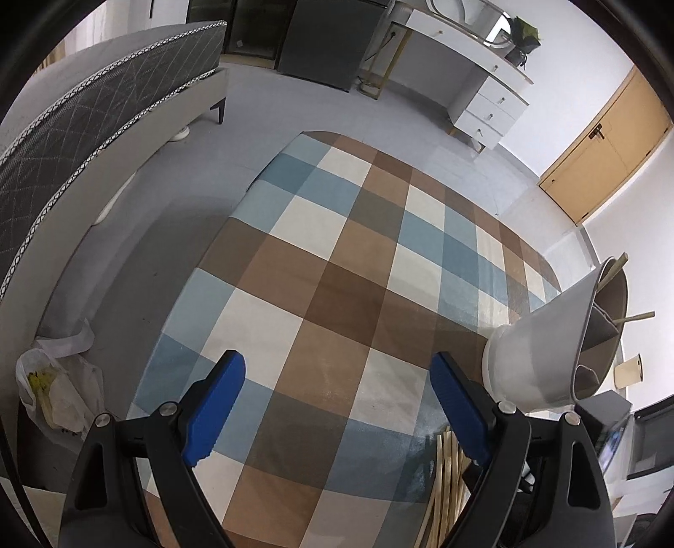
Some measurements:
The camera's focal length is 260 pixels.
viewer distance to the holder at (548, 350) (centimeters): 16
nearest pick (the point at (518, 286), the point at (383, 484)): point at (383, 484)
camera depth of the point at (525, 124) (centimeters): 139
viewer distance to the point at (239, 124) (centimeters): 82
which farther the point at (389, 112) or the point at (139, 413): point at (389, 112)
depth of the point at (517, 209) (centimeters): 128
